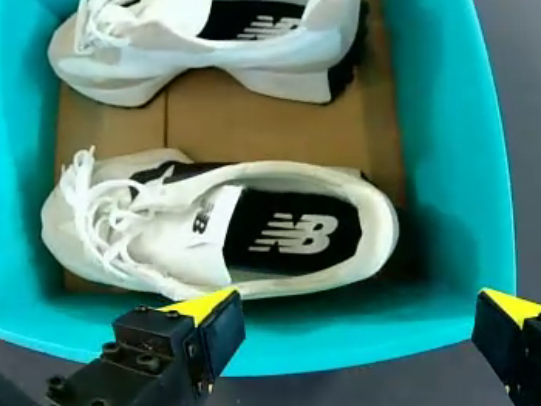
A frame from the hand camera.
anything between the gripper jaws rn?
no, it's not holding anything

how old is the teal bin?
can't tell from the photo

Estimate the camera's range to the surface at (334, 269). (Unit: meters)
0.168

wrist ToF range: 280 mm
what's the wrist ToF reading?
280 mm

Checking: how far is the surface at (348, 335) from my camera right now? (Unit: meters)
0.150

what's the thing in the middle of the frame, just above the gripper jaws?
a white sneaker

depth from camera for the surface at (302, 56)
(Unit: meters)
0.196

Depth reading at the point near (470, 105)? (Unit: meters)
0.143

